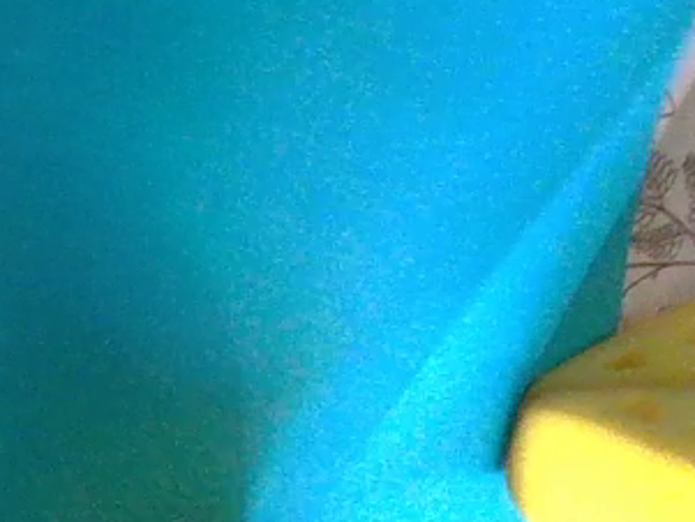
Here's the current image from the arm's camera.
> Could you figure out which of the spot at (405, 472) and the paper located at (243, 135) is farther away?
Probably the spot at (405, 472).
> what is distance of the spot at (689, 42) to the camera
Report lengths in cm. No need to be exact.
The spot at (689, 42) sits about 12 centimetres away.
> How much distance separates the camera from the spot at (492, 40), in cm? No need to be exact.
The depth is 9 centimetres.
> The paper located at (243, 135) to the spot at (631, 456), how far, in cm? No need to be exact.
6 centimetres or so.
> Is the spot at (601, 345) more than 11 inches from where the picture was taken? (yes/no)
no
